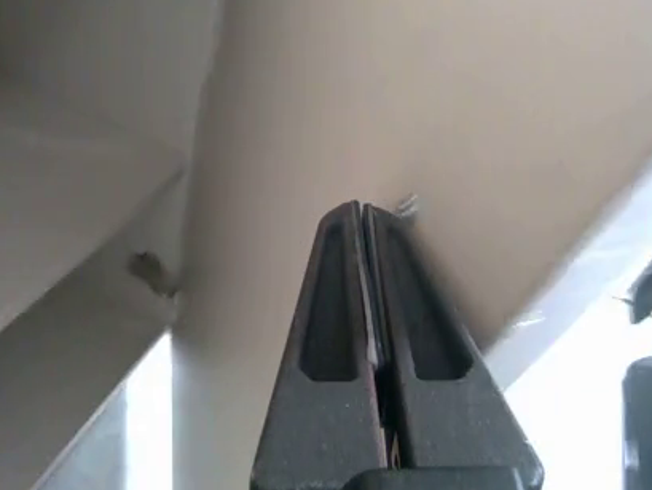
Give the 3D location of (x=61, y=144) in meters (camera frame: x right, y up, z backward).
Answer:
(-0.250, 0.095, -0.488)

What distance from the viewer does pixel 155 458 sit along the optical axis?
0.702 m

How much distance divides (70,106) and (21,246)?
0.636 feet

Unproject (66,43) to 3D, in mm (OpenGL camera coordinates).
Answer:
(-244, 189, -484)

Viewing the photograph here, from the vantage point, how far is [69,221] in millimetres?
424

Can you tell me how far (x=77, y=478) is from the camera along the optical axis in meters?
0.646

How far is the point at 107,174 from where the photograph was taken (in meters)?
0.478

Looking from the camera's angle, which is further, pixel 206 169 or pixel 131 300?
pixel 131 300

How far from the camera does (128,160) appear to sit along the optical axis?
500 millimetres

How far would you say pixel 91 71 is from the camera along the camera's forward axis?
1.614 feet

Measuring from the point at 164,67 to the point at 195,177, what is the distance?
10.3cm

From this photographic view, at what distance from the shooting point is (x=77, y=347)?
2.077 ft

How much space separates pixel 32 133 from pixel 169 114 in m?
0.130

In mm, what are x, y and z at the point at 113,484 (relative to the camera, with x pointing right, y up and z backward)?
(-274, -308, -662)

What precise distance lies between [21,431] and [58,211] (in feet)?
0.900

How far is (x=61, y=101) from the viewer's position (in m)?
0.524

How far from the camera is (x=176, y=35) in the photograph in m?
0.440

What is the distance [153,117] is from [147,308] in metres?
0.269

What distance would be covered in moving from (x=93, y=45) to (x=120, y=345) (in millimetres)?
365
